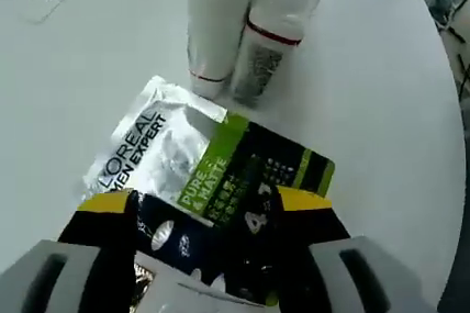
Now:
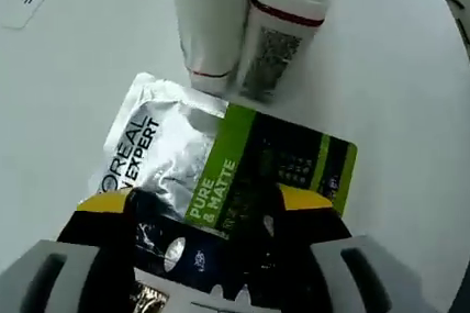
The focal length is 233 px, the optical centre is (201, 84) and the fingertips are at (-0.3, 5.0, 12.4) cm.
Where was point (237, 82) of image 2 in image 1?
[231, 88]
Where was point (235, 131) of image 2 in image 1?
[229, 134]
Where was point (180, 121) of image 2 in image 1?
[184, 120]
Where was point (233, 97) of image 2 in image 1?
[228, 101]
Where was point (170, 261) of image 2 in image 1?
[158, 242]
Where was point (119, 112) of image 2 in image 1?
[131, 107]
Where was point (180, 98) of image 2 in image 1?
[186, 101]
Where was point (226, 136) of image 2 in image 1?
[221, 138]
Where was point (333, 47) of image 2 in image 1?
[316, 65]
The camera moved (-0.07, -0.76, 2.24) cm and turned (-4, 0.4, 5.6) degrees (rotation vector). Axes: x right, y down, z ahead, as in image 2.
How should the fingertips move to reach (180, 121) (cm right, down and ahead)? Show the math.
Match in image 1: (184, 120)
Lens distortion: small
Without the rotation = (184, 120) rotated by (4, -0.4, -5.6) degrees = (185, 105)
Parallax in y = 105 - 121 = -16 px
Pixels from centre = 105 - 84 = 21 px
Depth = (focal length × move down - pixels from centre × move ahead) / parallax = (233 × (-0.76) - 21 × 2.24) / (-16) = (-177.08 - 47.04) / (-16) = -224.12 / (-16) = 14.0 cm
Right of the camera = (x - centre x) × depth / focal length = (180 - 201) × 14.0 / 233 = -1.3 cm
Down from the camera = (y - centre y) × depth / focal length = (121 - 84) × 14.0 / 233 = 2.2 cm
From the fingertips = (right, down, depth) - fingertips = (-1.3, 2.2, 14.0) - (-0.3, 5.0, 12.4) = (-1.0, -2.8, 1.6) cm
Between the fingers? no
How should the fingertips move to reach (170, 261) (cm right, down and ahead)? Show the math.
Match in image 1: (158, 242)
Lens distortion: too large to triangulate
Depth ≈ 10.1 cm
Right of the camera ≈ -1.7 cm
Down from the camera ≈ 9.8 cm
From the fingertips = (right, down, depth) - fingertips = (-1.7, 9.8, 10.1) - (-0.3, 5.0, 12.4) = (-1.4, 4.8, -2.3) cm
Between the fingers? no
